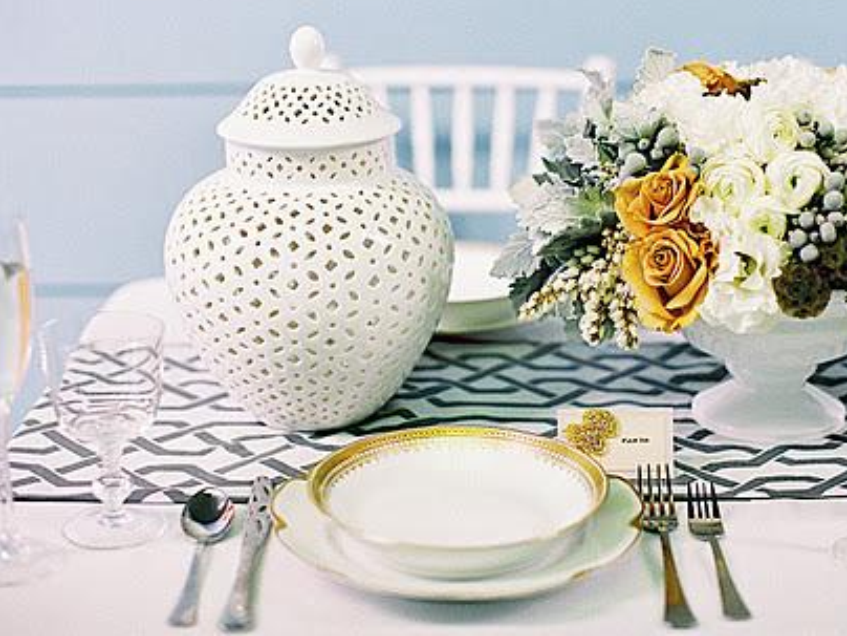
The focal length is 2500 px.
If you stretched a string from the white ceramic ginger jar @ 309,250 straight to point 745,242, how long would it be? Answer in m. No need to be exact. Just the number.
0.33

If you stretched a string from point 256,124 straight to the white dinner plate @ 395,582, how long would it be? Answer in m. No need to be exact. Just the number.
0.43

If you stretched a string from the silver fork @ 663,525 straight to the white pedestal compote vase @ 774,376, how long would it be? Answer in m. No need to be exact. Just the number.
0.23

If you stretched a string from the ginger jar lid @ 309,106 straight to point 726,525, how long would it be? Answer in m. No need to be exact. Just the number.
0.46

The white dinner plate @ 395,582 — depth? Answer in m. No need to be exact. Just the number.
1.68

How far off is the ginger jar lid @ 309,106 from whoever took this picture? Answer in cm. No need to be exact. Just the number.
194

